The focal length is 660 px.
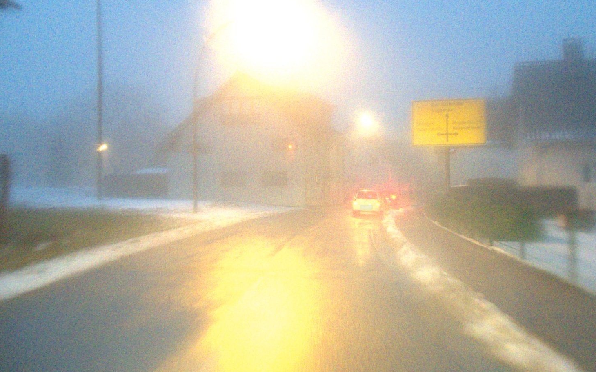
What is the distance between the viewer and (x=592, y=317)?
720 centimetres

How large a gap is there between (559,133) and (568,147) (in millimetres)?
924

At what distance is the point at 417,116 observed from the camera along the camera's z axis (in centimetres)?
2516

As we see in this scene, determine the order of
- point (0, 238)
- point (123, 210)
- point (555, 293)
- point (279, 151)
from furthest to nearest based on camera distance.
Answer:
point (279, 151), point (123, 210), point (0, 238), point (555, 293)

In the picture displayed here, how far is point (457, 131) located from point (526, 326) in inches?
730

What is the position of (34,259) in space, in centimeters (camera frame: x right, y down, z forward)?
(-459, 123, 1172)

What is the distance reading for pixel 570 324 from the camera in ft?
22.8

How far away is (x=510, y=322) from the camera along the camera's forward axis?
684 centimetres

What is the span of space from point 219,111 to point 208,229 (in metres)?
32.1

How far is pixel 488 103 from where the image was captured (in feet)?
80.1

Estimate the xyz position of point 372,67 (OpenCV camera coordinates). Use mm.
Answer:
(2855, -4351, 25148)

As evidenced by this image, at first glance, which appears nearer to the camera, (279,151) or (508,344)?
(508,344)

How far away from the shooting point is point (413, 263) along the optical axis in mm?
12474

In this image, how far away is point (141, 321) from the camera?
739 centimetres

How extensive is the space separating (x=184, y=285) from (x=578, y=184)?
99.5 ft

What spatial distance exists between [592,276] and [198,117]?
45.6m

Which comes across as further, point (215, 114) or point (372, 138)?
point (215, 114)

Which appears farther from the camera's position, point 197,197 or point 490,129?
point 197,197

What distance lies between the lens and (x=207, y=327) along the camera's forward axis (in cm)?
706

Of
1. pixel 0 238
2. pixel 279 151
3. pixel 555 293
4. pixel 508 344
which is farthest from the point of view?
pixel 279 151

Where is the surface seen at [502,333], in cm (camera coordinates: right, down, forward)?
(207, 142, 659)

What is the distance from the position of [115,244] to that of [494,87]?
1558 centimetres

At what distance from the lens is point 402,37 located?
24847mm
